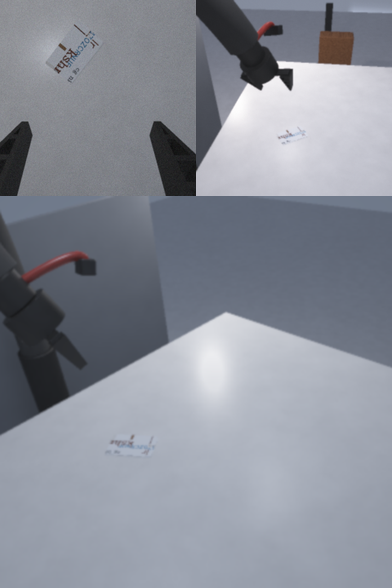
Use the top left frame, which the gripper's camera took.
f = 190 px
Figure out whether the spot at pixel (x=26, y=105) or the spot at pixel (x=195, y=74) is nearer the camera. spot at pixel (x=26, y=105)
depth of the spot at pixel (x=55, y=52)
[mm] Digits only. 288
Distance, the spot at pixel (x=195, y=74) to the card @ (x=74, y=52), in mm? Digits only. 237
